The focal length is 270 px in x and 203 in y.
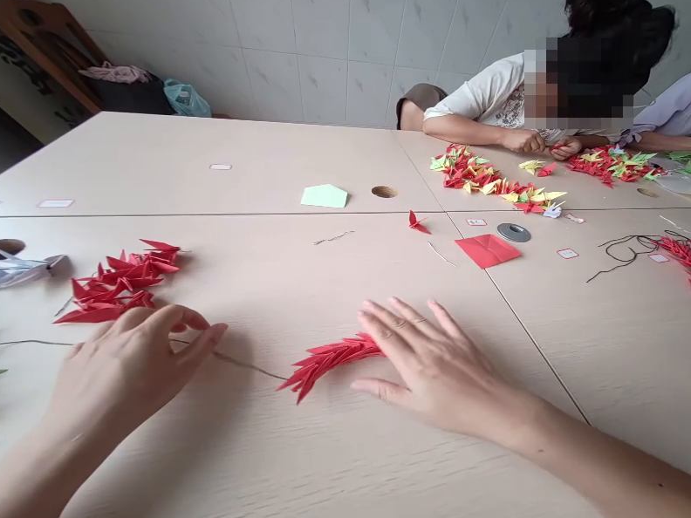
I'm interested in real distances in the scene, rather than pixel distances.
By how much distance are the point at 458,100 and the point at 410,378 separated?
2.951ft

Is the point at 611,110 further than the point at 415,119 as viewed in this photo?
No

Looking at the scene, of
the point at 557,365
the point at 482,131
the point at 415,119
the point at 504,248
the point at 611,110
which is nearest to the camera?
the point at 557,365

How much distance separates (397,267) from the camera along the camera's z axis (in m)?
0.39

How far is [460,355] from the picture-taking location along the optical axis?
221mm

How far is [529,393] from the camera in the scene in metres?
0.20

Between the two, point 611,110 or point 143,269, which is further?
point 611,110

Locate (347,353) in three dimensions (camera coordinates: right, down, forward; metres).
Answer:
(0.004, 0.122, 0.276)

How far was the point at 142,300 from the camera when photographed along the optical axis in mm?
337

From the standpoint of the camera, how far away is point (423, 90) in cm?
80.6

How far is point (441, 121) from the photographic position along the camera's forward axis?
76.2cm

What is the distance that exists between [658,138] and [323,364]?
1.48 metres

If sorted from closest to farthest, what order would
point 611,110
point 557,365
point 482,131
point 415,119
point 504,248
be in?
point 557,365, point 504,248, point 611,110, point 482,131, point 415,119

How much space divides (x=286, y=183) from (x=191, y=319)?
14.28 inches

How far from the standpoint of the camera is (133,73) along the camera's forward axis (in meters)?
1.23

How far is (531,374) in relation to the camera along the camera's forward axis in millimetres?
274

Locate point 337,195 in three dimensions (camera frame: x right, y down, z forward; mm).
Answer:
(-11, -156, 514)

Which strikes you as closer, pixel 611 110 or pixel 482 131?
pixel 611 110

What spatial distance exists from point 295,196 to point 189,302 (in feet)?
0.93

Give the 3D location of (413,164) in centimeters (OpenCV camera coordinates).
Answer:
(16.9, -30.7, 64.9)

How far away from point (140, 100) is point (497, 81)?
1.50 metres

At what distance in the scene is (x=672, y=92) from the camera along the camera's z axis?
74.2 cm

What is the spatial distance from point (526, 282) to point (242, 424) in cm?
39.7
